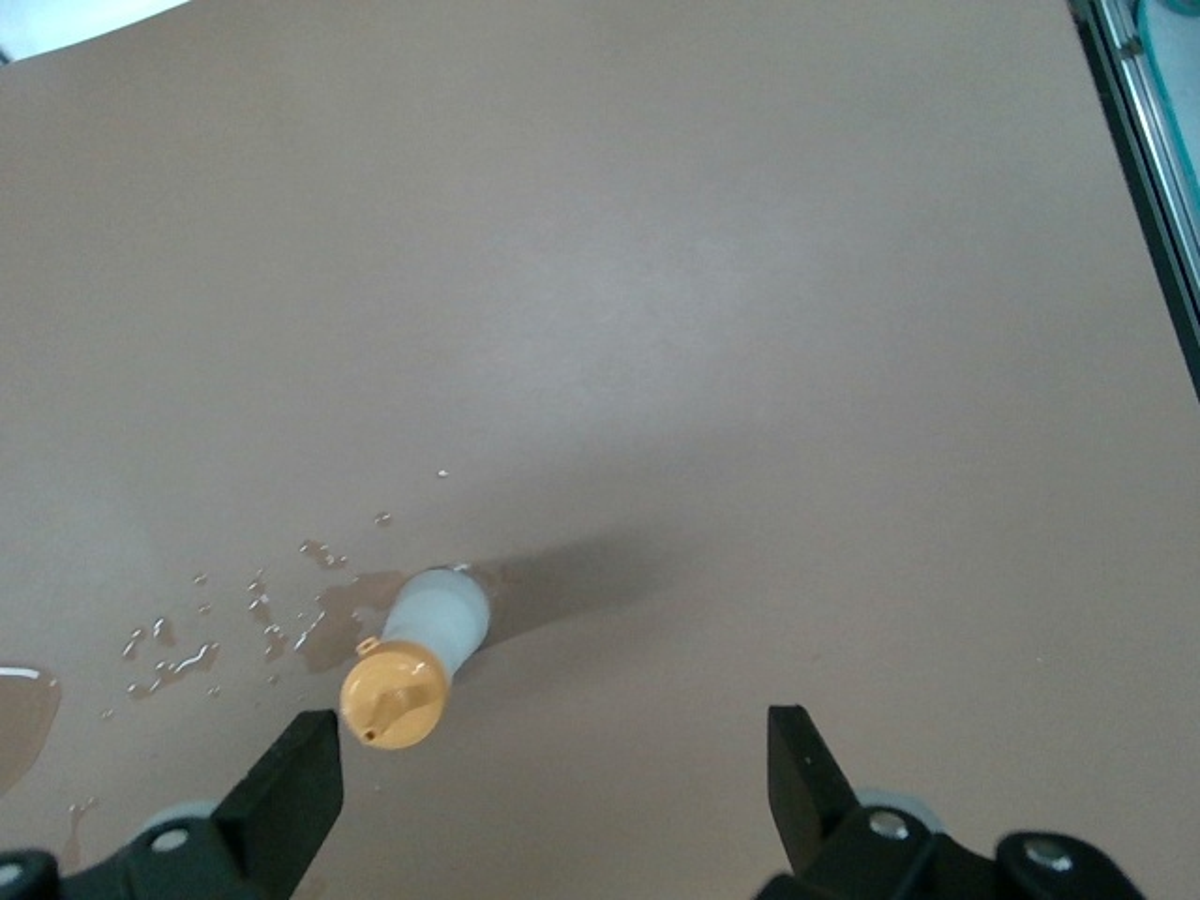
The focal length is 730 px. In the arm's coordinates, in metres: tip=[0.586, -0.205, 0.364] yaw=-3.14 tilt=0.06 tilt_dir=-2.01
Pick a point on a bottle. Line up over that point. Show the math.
Bottle: at (415, 655)
Where the gripper would land: (571, 502)
Offset right in the picture: about -0.082 m
Offset up in the picture: about -0.059 m
Picture right, in the arm's axes = (cos(yaw), sin(yaw)) = (cos(-3.14), sin(-3.14)) = (-1.000, -0.002)
Picture up, in the arm's axes = (-sin(yaw), cos(yaw)) = (0.002, -1.000)
Move = offset right * picture right + offset up * picture up = -0.082 * (-1.000, -0.002) + (-0.059) * (0.002, -1.000) = (0.082, 0.059) m
Target = tip + move = (0.586, -0.205) + (0.082, 0.059) = (0.668, -0.146) m
Length of the move = sqrt(0.082^2 + 0.059^2) = 0.101 m
Lined up already (within 0.02 m)? 0.101 >= 0.02, so no
